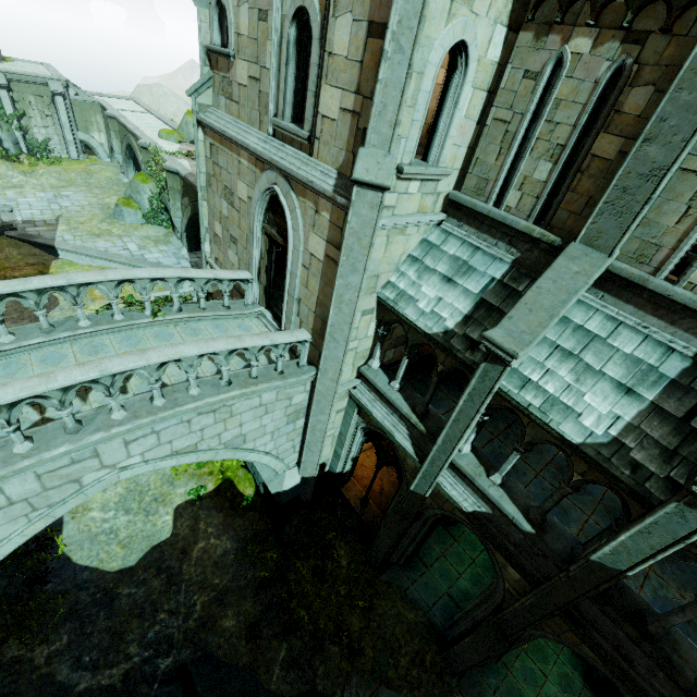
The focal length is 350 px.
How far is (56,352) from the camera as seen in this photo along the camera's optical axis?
762cm

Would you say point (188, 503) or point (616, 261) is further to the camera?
point (188, 503)

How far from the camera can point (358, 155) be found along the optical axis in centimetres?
583

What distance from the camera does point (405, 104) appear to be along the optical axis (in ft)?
18.9

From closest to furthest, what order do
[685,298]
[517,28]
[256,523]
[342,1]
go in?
[685,298] < [342,1] < [517,28] < [256,523]

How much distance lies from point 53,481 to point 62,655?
5.93 m

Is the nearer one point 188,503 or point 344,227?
point 344,227

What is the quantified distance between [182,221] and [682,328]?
2385cm

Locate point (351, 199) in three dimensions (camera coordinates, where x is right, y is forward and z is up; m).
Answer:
(0.05, 6.12, 2.61)

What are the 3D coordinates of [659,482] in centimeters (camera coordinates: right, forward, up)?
(453, 507, -196)

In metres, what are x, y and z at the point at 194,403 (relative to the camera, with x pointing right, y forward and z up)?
(-3.08, 6.97, -1.10)

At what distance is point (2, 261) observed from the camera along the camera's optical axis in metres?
19.7

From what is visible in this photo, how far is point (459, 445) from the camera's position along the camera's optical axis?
297 inches

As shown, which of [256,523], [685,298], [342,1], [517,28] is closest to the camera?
[685,298]

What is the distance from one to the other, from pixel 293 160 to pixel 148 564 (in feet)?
39.7

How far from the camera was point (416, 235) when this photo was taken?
8000 millimetres

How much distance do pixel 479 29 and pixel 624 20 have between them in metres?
2.03

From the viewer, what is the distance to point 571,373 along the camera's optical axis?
19.6 feet

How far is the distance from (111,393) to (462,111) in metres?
8.19

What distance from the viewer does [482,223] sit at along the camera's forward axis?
292 inches

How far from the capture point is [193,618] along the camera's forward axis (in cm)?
997

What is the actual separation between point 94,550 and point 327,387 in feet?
29.2

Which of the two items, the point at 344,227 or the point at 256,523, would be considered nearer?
the point at 344,227
